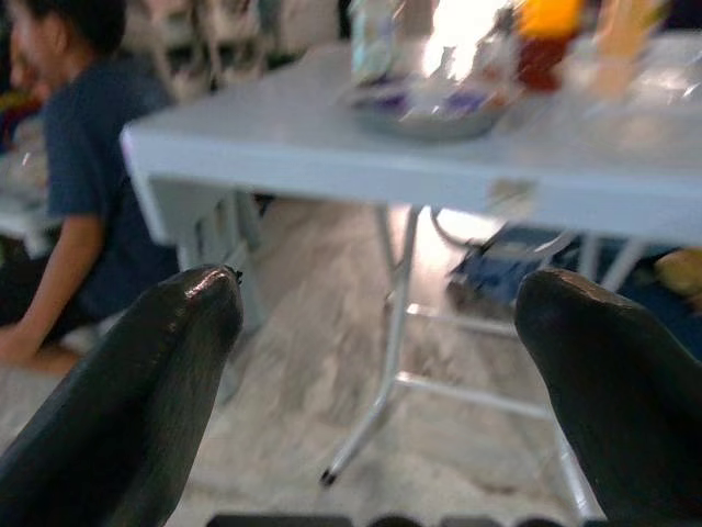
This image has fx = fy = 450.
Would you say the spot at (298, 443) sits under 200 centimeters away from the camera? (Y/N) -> Y
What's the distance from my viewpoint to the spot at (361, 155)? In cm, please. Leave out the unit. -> 38
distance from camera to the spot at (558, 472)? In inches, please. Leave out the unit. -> 35
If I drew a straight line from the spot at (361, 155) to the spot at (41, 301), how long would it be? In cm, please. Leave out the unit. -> 78
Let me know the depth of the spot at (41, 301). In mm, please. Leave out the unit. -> 844
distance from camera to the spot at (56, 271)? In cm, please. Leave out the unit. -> 84
